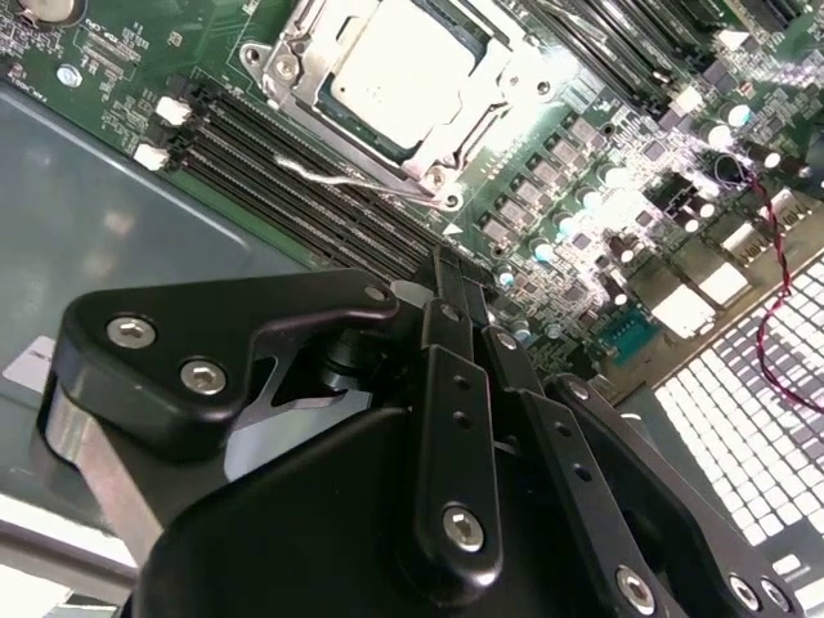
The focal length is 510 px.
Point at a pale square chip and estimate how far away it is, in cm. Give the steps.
Pixel: (404, 71)
Edges: (373, 129), (440, 24)
Apparent span = sqrt((440 - 373)^2 + (129 - 24)^2) = 125 px
Physical span ≈ 4.3 cm
Distance from the camera = focal length * physical span / apparent span = 510 * 4.3 / 125 = 17.5 cm
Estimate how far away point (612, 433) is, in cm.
10.8
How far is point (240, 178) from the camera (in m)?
0.208
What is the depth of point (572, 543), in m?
0.071
